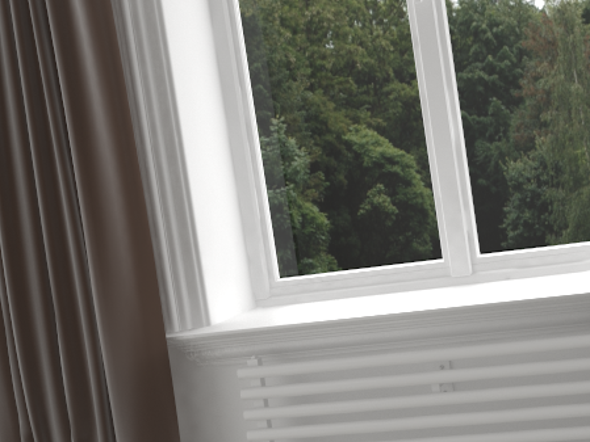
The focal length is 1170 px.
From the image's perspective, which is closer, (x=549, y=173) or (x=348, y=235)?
(x=549, y=173)

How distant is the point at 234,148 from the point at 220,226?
24 centimetres

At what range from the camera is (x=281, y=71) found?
3.02 meters

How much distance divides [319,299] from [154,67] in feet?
2.37

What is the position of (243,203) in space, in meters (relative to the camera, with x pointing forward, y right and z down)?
(3.04, -0.13, -0.04)

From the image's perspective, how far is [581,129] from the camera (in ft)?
9.10

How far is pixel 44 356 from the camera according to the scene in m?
2.76

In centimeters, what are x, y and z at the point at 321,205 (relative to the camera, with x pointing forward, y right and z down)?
(301, 7, -4)

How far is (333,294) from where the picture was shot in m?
2.98

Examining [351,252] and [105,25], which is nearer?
[105,25]

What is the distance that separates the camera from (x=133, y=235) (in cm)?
265

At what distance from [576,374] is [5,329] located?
52.3 inches

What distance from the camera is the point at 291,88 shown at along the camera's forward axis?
301cm

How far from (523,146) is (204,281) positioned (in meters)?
0.84

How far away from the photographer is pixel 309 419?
2.68m

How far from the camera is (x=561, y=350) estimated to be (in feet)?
8.12

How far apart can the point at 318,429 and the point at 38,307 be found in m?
0.72

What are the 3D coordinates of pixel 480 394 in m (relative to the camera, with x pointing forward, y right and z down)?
(2.43, 0.39, 0.37)

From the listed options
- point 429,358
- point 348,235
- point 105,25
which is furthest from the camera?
point 348,235

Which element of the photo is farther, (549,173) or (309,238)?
(309,238)

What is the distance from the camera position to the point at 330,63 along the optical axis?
2970 mm

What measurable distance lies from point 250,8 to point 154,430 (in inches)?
43.8

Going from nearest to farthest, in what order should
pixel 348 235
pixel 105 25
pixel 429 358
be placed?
1. pixel 429 358
2. pixel 105 25
3. pixel 348 235
